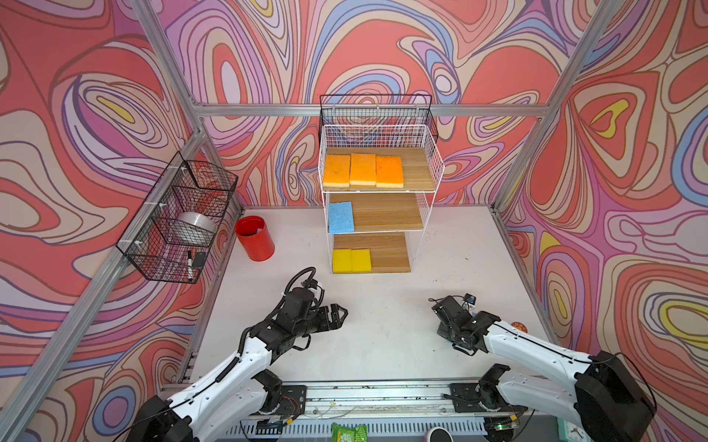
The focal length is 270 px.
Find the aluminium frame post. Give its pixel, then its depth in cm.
(601, 17), 73.3 cm
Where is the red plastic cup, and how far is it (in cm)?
(259, 246), 103.2 cm
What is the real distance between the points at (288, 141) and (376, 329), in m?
0.75
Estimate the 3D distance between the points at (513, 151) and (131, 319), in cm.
136.9
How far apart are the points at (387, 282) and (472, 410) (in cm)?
44.7
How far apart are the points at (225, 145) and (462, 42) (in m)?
0.88
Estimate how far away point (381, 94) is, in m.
0.92
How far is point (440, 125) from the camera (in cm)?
100.6
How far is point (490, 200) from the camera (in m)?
1.29
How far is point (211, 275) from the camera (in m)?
1.04
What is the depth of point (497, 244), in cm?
112.3
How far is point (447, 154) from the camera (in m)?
1.10
